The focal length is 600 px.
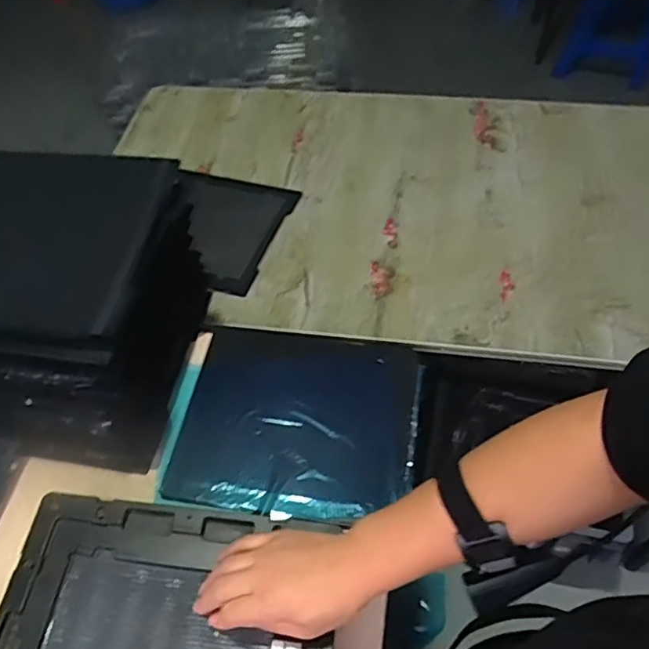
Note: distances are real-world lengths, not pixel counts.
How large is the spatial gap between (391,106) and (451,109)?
128 millimetres

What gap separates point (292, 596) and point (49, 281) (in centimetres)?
46.9

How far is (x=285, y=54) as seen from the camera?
1360 mm

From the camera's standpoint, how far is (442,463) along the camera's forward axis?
4.451ft

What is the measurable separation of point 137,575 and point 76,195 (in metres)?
0.416

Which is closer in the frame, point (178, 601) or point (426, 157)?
point (178, 601)

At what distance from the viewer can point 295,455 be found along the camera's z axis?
0.608m

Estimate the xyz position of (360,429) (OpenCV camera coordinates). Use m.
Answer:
(0.038, 0.114, 0.631)

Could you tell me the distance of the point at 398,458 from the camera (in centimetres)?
61.1

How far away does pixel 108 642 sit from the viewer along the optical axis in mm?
434

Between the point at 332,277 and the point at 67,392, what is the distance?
432mm

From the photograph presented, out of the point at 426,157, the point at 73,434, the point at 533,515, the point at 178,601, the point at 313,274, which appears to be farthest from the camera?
the point at 426,157

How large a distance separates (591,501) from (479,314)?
45.6 centimetres

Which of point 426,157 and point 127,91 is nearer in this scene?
point 426,157

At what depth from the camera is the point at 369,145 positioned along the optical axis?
40.07 inches

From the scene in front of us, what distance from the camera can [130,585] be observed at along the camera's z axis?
0.464 metres

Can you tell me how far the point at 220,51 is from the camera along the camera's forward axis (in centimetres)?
135.1

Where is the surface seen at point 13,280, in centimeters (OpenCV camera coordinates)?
(-35.3, -4.7, 68.0)

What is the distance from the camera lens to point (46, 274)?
0.684m

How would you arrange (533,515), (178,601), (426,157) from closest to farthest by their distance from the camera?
1. (533,515)
2. (178,601)
3. (426,157)

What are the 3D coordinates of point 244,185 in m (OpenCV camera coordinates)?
(-0.131, -0.216, 1.008)

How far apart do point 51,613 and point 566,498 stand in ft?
1.328
